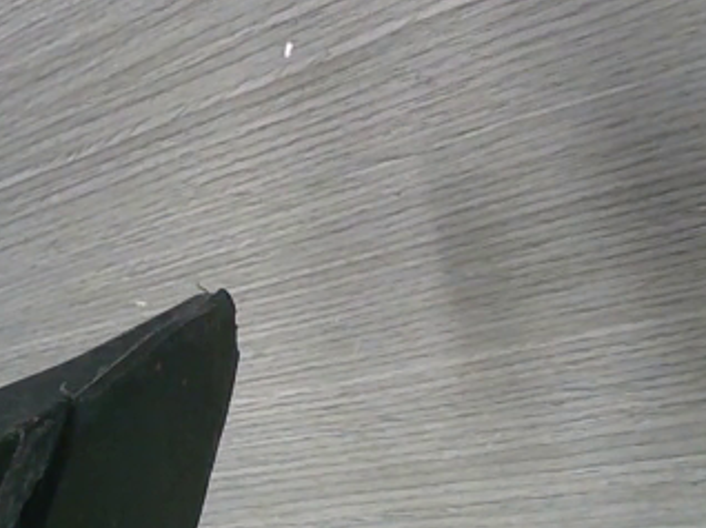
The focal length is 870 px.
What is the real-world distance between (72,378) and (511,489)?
0.130 meters

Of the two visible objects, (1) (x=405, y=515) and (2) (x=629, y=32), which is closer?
(2) (x=629, y=32)

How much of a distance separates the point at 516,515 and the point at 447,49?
11.5cm

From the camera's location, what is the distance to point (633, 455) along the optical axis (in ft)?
0.633

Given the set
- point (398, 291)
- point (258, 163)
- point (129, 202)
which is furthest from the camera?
point (129, 202)

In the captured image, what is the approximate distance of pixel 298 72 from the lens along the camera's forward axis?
0.765 ft

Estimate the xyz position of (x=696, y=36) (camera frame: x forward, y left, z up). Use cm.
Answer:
(17.5, -7.3, 4.9)

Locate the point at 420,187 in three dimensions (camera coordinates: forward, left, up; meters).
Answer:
(0.216, -0.017, 0.019)

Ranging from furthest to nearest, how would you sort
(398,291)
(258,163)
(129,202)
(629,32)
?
1. (129,202)
2. (258,163)
3. (398,291)
4. (629,32)

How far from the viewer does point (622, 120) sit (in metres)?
0.186

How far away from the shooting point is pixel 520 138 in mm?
200

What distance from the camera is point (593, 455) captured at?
7.81 inches

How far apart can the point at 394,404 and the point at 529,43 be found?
0.320 ft

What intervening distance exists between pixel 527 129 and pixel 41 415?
0.439 ft

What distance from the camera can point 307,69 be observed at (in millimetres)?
231

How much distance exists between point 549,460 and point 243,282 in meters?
0.099

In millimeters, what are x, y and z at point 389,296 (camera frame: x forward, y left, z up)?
(225, -10, -8)

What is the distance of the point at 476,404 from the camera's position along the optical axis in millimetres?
214

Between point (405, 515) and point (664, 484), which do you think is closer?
point (664, 484)

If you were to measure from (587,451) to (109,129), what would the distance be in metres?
0.170

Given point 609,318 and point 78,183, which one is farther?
point 78,183

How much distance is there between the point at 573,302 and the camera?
197 millimetres

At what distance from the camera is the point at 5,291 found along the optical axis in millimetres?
308
